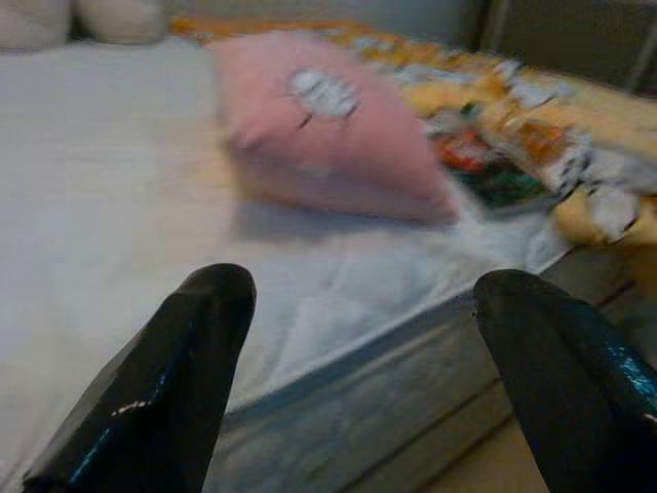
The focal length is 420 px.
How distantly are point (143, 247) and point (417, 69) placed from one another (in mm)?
895

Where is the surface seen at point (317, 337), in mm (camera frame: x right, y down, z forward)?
(-13, 84, 389)

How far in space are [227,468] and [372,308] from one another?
0.655 feet

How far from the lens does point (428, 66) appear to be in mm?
1112

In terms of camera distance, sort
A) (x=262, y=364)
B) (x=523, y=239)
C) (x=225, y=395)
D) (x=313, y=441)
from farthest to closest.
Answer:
(x=523, y=239) > (x=313, y=441) > (x=262, y=364) > (x=225, y=395)

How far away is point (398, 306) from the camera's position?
0.437 m

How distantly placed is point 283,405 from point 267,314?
8.5 centimetres

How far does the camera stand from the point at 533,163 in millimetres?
639

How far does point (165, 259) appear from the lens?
399 millimetres

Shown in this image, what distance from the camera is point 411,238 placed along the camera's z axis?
482 mm

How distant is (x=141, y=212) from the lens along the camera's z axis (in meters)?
0.455

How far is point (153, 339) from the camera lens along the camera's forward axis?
0.220 feet

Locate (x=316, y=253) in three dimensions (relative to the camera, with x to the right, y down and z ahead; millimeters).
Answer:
(-16, 7, 441)

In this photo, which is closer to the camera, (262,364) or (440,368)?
(262,364)

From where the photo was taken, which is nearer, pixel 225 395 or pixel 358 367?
pixel 225 395

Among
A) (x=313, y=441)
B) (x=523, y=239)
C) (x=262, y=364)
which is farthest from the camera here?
(x=523, y=239)

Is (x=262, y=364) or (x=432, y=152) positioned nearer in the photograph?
(x=262, y=364)

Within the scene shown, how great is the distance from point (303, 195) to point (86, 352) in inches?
9.27

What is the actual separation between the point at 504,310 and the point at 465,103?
746 millimetres

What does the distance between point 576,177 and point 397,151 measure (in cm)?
35.5

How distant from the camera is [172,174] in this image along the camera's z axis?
531 millimetres

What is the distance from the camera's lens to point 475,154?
2.109 ft

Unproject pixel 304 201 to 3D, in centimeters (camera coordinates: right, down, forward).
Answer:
(-2.9, -4.7, 44.9)
